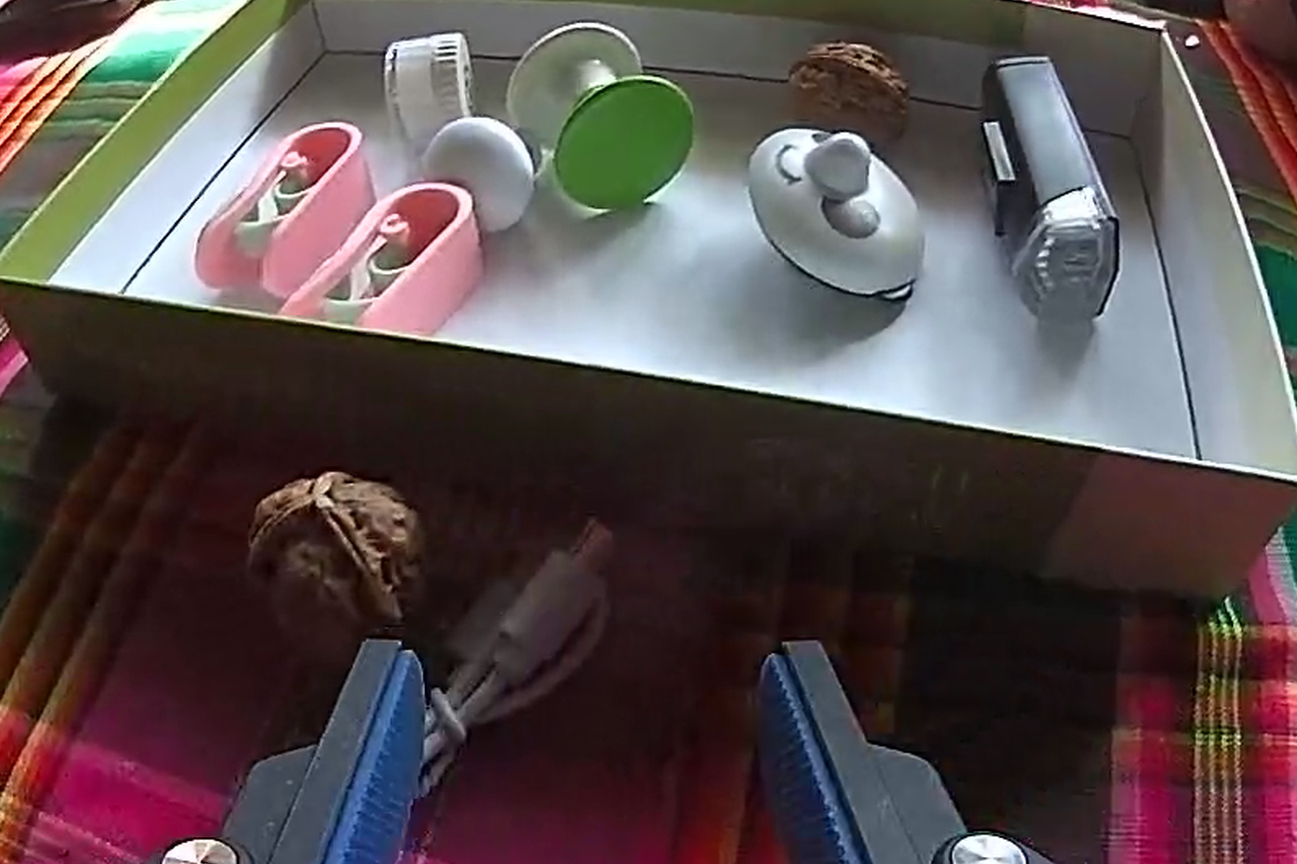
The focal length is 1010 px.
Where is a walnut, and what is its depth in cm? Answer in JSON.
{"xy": [338, 549], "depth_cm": 13.7}
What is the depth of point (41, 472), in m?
0.190
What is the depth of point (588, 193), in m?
0.217
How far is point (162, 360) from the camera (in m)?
0.176
